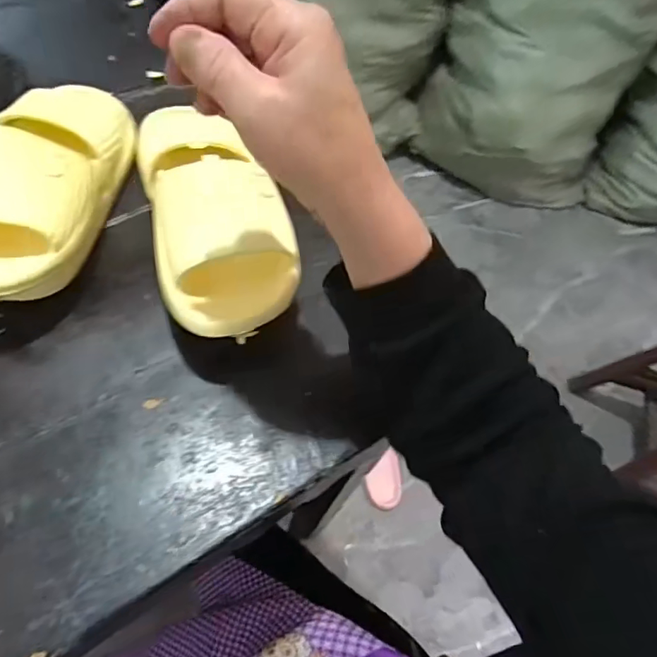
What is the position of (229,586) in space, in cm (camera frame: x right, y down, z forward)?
(-12.3, 31.7, 61.3)

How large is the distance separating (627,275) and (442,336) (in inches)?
69.38

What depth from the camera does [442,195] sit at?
1963 mm

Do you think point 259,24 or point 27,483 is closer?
point 259,24

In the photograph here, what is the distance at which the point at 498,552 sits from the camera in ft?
1.080

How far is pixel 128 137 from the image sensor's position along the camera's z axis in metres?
0.476

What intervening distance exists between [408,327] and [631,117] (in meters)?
1.884

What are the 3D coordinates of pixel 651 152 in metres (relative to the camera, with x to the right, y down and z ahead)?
(0.989, -0.539, 1.658)

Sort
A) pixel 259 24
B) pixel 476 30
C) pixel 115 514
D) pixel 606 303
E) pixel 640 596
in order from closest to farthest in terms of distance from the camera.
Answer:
pixel 259 24 < pixel 640 596 < pixel 115 514 < pixel 476 30 < pixel 606 303

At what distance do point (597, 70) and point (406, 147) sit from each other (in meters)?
0.683

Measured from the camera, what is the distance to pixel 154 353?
1.257ft

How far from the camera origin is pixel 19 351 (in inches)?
14.43

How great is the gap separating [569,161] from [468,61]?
0.515 meters

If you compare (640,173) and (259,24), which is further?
(640,173)

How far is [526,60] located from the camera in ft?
5.141

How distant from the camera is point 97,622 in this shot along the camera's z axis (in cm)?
28.8

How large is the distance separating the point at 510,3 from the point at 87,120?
1491 mm

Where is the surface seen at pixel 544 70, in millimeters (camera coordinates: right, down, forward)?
(634, -765, 1581)

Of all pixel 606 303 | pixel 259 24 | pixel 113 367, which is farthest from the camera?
pixel 606 303

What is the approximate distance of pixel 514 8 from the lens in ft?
4.999

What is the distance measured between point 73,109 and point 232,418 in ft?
1.103

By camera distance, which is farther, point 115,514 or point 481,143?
point 481,143

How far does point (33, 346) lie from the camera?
369 millimetres
